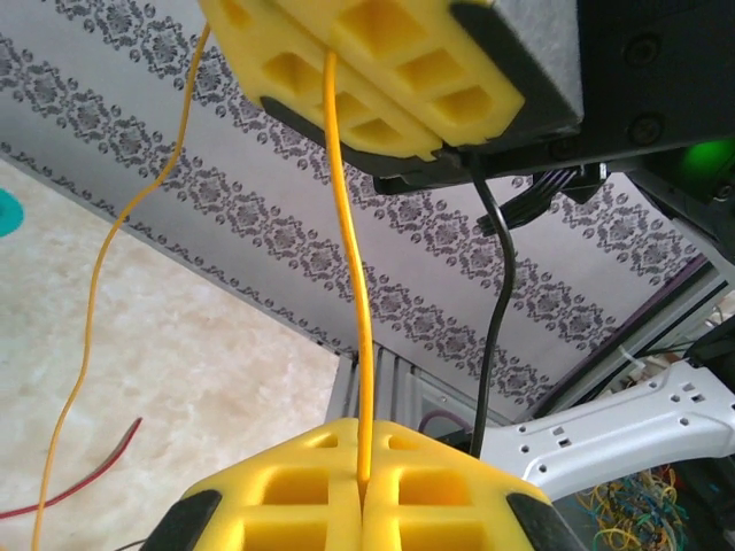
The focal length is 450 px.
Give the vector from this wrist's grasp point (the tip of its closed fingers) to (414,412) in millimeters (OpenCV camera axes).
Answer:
(73, 148, 524)

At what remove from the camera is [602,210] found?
1.862 feet

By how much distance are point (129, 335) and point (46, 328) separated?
2.78 inches

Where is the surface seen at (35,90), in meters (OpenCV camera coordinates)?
(-0.418, -0.243, 0.574)

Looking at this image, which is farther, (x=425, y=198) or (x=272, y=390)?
(x=425, y=198)

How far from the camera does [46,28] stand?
1.770 feet

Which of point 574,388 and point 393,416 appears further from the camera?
point 574,388

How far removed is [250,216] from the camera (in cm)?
62.1

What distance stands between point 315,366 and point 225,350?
119mm

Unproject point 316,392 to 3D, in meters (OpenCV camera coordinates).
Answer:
(-0.052, 0.135, 0.541)

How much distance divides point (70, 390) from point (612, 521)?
64.1 centimetres

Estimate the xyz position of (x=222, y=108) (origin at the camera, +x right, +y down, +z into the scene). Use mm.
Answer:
(-171, -213, 560)

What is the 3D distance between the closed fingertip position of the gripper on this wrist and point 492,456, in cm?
29.6

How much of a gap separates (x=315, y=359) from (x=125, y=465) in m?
0.266

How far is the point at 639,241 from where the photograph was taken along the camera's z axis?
58.1 cm

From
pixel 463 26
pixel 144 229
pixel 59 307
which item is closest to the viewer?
pixel 463 26

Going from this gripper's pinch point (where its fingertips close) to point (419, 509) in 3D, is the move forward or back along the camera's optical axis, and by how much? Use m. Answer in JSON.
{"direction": "back", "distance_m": 0.033}

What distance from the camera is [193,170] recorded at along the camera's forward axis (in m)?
0.600

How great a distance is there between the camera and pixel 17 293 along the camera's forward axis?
0.418 m

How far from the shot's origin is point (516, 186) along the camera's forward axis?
557 millimetres

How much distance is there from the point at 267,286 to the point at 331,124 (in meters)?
0.611

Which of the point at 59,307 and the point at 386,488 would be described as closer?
the point at 386,488

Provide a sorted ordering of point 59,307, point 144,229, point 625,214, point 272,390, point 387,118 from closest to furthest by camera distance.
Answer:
1. point 387,118
2. point 59,307
3. point 272,390
4. point 625,214
5. point 144,229

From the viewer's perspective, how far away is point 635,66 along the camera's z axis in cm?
8.9

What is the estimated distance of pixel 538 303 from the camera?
637 millimetres

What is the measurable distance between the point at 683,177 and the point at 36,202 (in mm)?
610

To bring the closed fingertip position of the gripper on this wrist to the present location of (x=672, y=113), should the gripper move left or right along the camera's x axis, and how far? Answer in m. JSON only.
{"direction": "right", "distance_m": 0.059}
